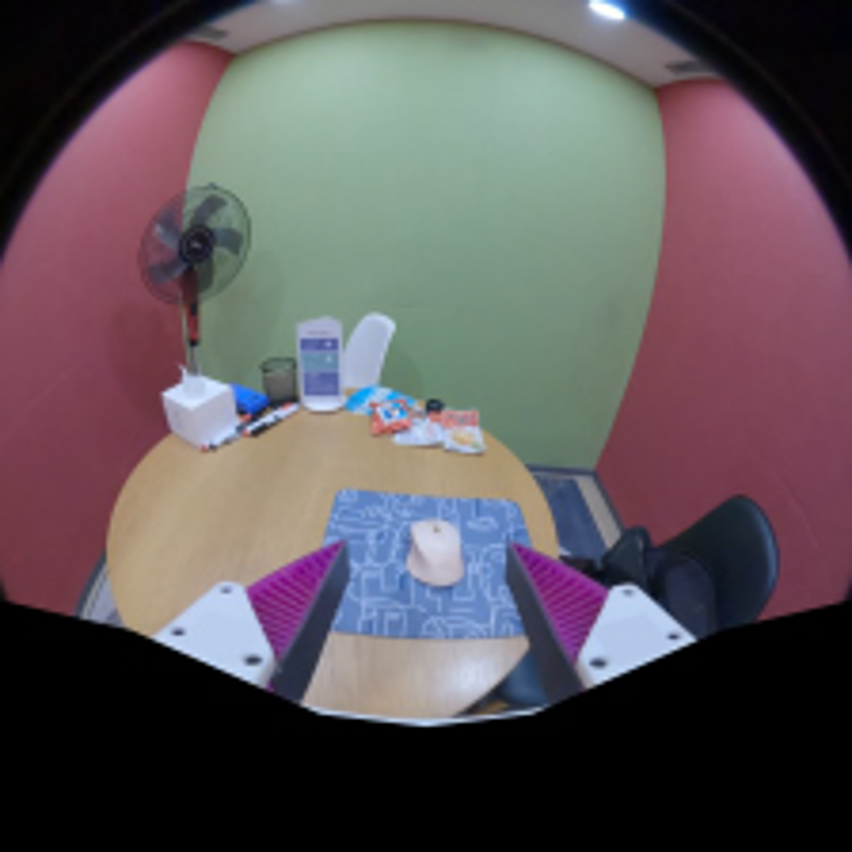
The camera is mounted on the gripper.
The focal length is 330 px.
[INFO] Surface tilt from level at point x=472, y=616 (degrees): 0°
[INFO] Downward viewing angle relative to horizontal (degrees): 30°
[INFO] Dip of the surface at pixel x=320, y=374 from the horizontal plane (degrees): 86°
